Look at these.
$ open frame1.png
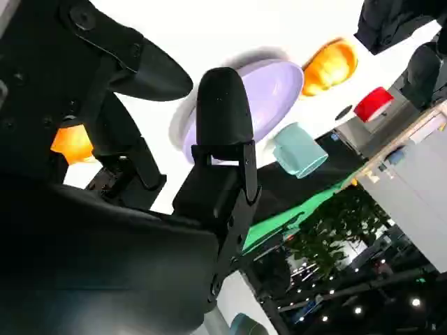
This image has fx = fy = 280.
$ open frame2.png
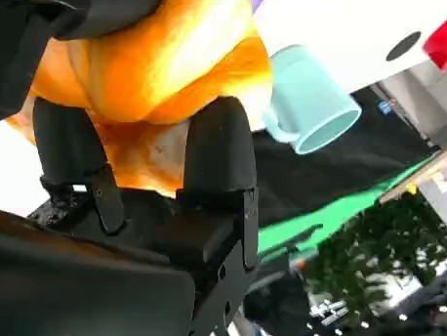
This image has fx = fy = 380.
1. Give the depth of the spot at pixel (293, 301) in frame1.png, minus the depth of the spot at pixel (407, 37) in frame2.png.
4.11 m
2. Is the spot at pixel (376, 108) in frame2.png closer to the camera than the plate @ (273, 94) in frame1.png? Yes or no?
No
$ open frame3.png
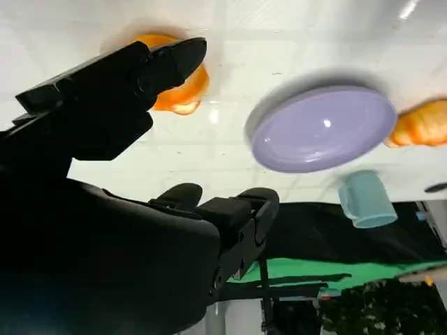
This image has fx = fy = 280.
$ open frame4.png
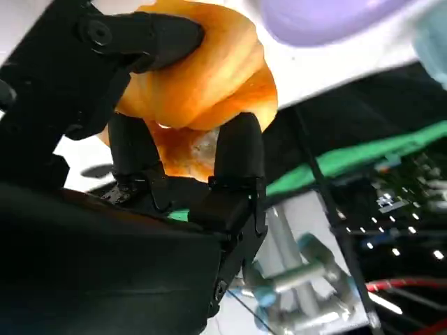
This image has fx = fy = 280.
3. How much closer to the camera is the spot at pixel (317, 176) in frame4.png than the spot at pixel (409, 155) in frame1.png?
1.45 m
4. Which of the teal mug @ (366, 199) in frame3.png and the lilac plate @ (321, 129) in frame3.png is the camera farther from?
The teal mug
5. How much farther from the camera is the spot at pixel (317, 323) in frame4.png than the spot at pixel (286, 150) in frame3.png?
0.88 m
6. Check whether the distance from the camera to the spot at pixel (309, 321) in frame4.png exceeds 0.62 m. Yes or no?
Yes
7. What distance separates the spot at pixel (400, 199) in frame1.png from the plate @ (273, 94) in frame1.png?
Approx. 2.54 m
